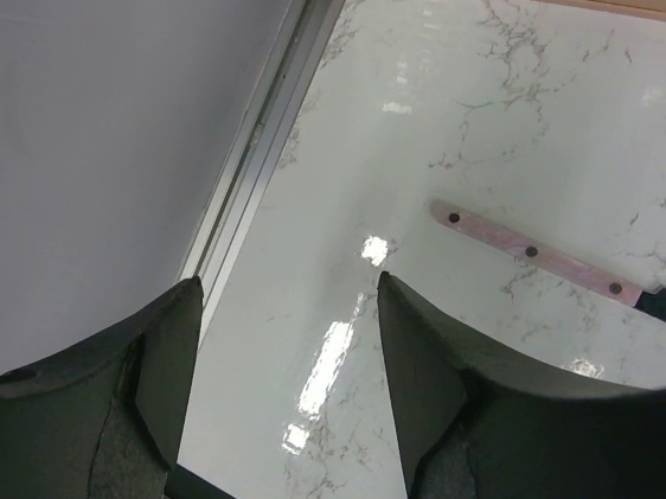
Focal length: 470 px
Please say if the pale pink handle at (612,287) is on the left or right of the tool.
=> right
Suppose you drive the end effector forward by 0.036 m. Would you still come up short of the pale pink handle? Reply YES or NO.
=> YES
